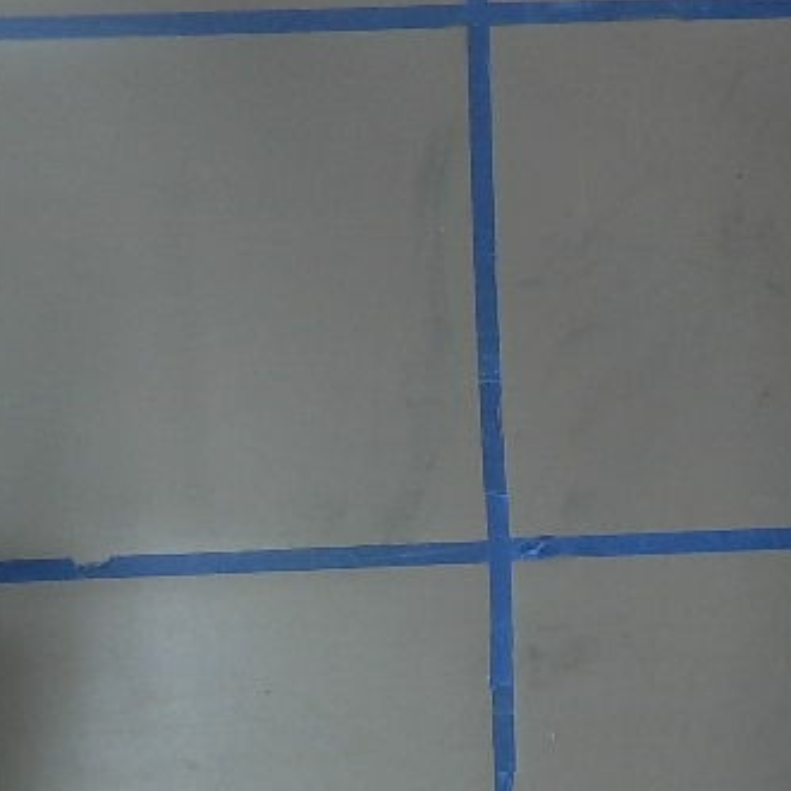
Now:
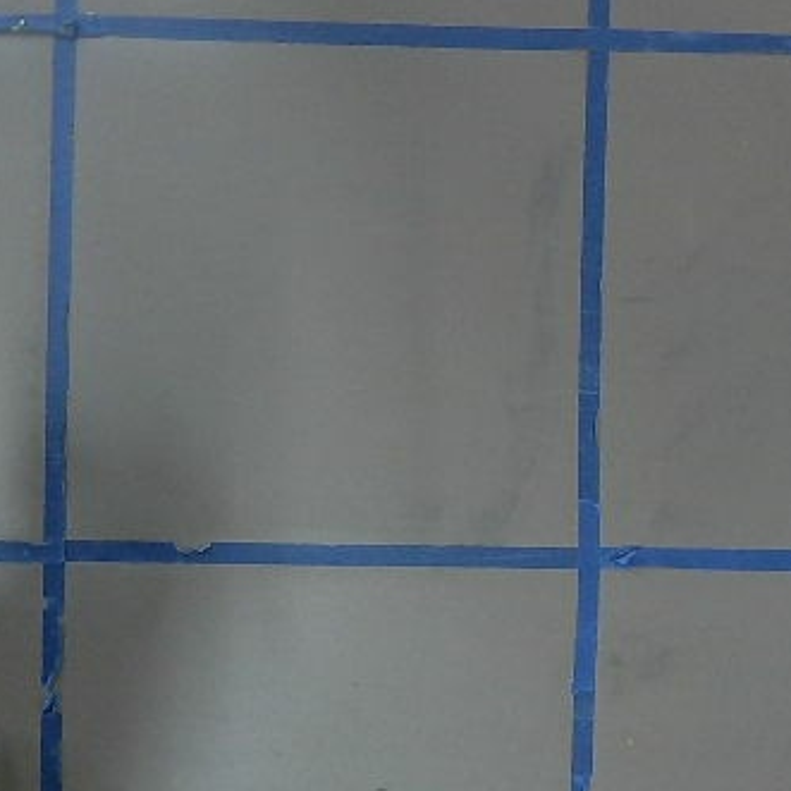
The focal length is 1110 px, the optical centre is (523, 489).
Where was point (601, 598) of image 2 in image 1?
[514, 591]
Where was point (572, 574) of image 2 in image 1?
[483, 568]
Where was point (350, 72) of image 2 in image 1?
[221, 63]
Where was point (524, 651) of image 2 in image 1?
[438, 649]
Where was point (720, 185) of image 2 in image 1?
[612, 158]
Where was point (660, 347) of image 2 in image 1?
[560, 330]
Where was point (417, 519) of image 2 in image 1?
[320, 521]
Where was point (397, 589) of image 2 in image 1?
[304, 593]
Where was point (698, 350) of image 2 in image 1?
[600, 330]
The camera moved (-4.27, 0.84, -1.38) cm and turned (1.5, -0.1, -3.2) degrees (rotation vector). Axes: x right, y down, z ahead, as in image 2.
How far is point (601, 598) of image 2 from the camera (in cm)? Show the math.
Same point in image 1: (514, 591)
Lens distortion: small
Without the rotation = (514, 591) rotated by (-1.5, 0.1, 3.2) degrees = (509, 620)
Disparity in x = 509 - 601 = -92 px
Pixels from centre = 509 - 523 = -14 px
Depth = (focal length × move right - pixels from centre × move ahead) / disparity = (1110 × (-4.27) - (-14) × (-1.38)) / (-92) = (-4739.7 - 19.32) / (-92) = -4759.02 / (-92) = 51.7 cm
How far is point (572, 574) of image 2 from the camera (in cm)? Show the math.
Same point in image 1: (483, 568)
Lens distortion: small
Without the rotation = (483, 568) rotated by (-1.5, 0.1, 3.2) degrees = (480, 595)
Disparity in x = 480 - 572 = -92 px
Pixels from centre = 480 - 523 = -43 px
Depth = (focal length × move right - pixels from centre × move ahead) / disparity = (1110 × (-4.27) - (-43) × (-1.38)) / (-92) = (-4739.7 - 59.34) / (-92) = -4799.04 / (-92) = 52.2 cm
